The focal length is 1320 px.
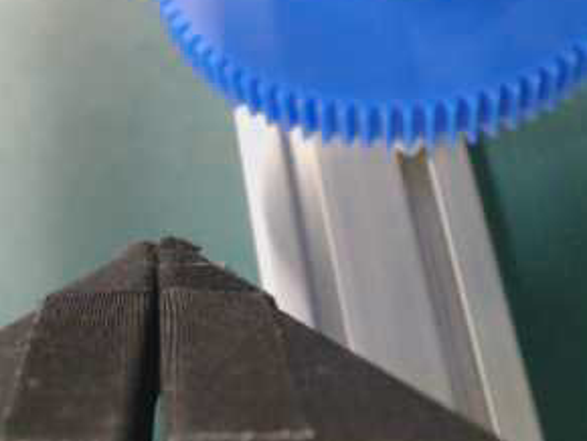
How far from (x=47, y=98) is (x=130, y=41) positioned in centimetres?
3.2

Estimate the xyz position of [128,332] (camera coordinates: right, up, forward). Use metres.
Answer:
(-0.016, -0.011, 0.123)

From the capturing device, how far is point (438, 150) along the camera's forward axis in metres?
0.360

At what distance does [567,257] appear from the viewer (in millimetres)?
365

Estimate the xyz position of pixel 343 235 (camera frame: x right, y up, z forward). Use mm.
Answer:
(13, -4, 351)

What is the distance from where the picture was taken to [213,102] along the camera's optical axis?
1.312ft

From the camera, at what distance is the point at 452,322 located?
34.3 cm

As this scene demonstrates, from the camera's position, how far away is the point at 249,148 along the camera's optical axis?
36.8 cm

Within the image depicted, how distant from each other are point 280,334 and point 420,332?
8.70 inches

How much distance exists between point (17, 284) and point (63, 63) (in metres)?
0.079

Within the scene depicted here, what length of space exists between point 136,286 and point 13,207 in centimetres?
25.7

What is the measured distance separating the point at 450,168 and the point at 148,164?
9.1cm

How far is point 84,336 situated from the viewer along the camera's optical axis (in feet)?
0.396

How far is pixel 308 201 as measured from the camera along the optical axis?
1.183 feet

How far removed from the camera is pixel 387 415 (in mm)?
99

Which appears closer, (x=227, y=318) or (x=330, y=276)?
(x=227, y=318)

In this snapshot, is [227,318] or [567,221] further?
[567,221]

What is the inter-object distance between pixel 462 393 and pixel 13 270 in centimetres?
13.3

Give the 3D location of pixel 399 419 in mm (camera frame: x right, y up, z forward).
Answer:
(8, -15, 98)

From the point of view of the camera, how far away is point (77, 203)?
385 millimetres
